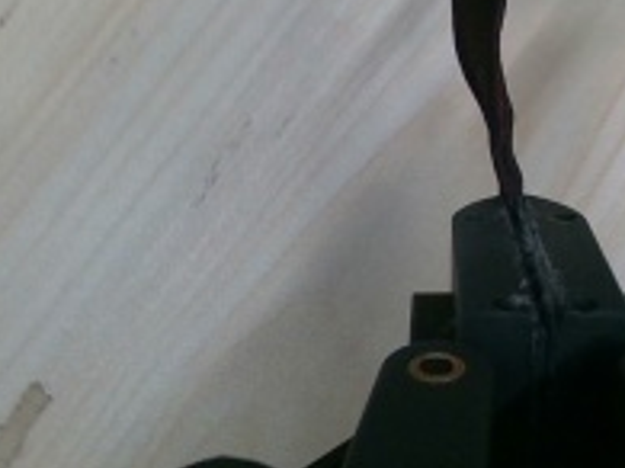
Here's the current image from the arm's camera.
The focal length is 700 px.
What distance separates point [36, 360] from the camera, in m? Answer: approx. 0.155 m
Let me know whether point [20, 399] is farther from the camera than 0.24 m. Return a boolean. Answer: false
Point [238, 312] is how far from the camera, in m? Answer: approx. 0.148 m
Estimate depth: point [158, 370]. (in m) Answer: approx. 0.150 m
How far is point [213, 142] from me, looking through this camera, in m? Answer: approx. 0.152 m
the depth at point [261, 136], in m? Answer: approx. 0.150 m
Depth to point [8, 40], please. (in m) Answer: approx. 0.163 m
